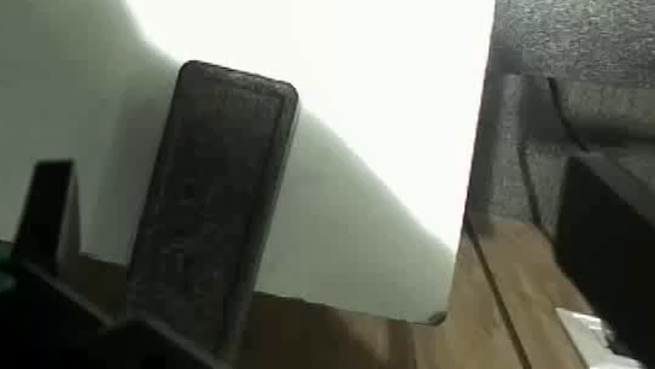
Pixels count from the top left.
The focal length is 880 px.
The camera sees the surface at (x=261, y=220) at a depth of 0.35 meters.
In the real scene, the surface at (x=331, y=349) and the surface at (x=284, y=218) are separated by 0.40 meters, point to point.
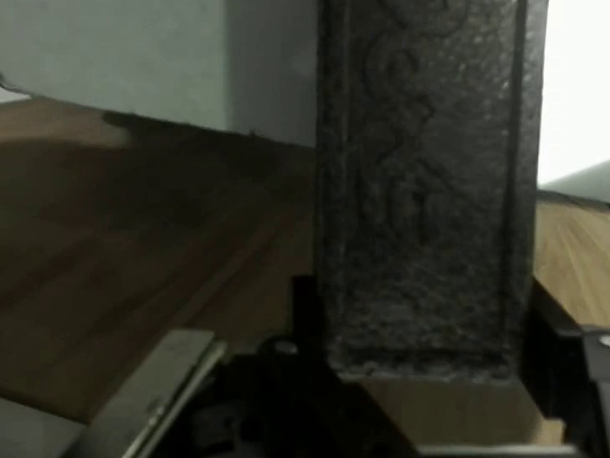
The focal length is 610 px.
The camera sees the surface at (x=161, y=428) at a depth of 0.10 meters.
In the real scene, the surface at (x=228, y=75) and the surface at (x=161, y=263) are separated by 0.33 meters, point to point.
